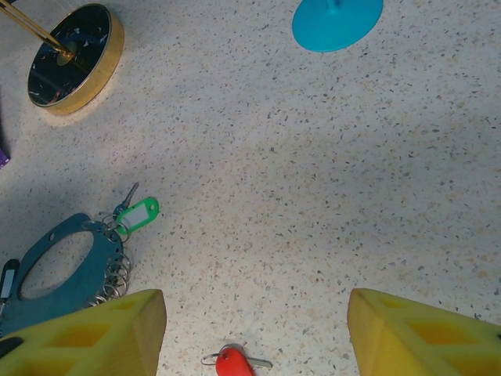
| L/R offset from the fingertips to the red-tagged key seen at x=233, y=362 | Left 14 mm. |
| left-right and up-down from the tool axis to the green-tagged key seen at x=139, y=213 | Left 107 mm, then down 73 mm. |
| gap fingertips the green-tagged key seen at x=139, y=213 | 220 mm. |
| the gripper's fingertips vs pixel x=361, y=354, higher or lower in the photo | Higher. |
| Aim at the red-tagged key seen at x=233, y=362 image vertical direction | Down. |
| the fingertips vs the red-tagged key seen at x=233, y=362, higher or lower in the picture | Higher. |
